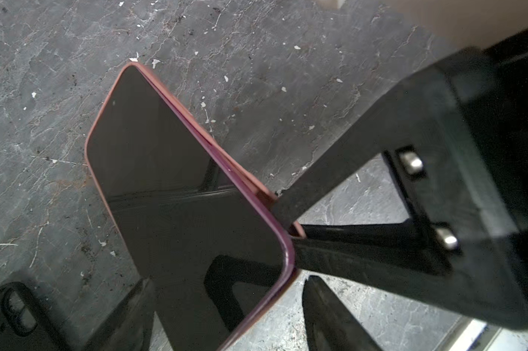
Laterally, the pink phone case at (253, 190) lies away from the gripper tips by 1 centimetre to the right.
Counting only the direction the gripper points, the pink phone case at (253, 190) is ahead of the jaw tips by 3 centimetres.
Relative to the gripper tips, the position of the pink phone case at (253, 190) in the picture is higher.
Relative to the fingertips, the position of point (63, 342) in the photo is lower.
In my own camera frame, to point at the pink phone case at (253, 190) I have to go up.
